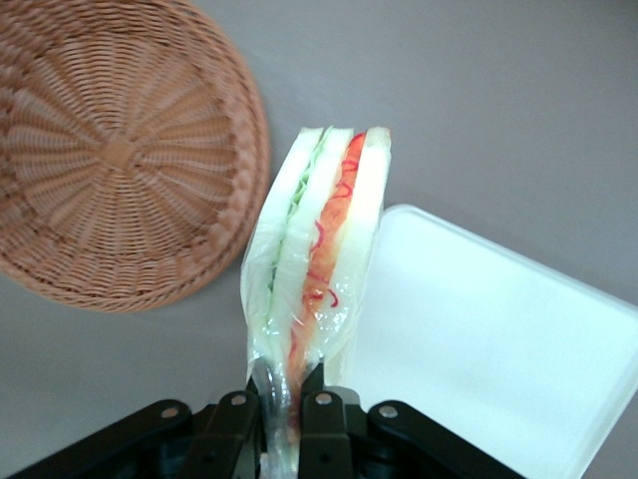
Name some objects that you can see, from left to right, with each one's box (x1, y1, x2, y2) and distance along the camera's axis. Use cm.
1. brown wicker basket: [0, 0, 270, 311]; 37.2 cm
2. white plastic tray: [349, 206, 638, 479]; 45.6 cm

